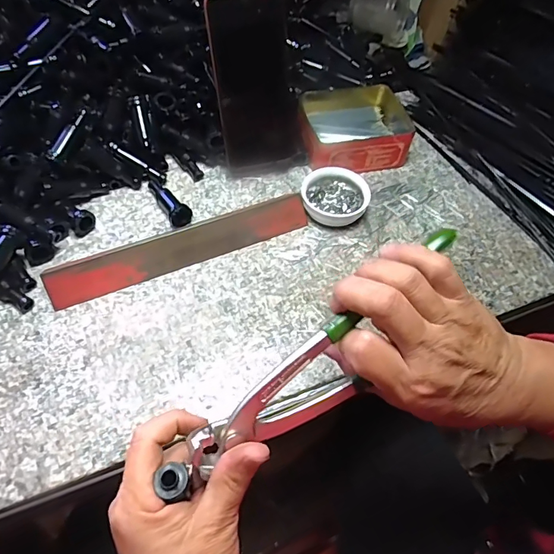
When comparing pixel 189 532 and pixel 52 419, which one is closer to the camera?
pixel 189 532

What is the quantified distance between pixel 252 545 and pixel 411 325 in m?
0.807

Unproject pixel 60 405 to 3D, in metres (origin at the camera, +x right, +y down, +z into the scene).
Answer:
(-0.173, 0.102, 0.349)

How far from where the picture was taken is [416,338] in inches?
8.92

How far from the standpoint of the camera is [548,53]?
1.734 feet

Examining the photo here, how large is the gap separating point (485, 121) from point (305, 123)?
22.1 centimetres

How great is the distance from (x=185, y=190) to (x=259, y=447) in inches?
13.17

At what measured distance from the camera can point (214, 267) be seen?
0.434 m

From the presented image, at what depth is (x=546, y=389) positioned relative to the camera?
25.4cm

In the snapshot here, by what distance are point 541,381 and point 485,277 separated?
0.210m

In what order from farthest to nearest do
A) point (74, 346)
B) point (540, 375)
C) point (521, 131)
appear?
1. point (521, 131)
2. point (74, 346)
3. point (540, 375)

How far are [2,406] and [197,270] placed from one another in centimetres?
19.6

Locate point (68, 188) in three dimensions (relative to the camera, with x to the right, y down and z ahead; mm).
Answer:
(-216, -91, 451)

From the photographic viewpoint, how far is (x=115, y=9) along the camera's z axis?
1.587ft

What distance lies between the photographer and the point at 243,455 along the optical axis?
0.225m

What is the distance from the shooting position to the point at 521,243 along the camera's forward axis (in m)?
0.476

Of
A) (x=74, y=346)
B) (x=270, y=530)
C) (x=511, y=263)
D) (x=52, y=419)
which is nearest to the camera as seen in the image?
(x=52, y=419)

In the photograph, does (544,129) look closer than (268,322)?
No

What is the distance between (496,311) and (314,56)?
40.4 cm

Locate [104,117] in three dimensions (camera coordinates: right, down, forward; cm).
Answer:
(-18.7, -17.2, 47.2)

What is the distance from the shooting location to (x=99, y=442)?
1.097ft

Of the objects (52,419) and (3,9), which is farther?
(3,9)

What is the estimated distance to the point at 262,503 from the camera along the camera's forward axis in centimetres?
86.7
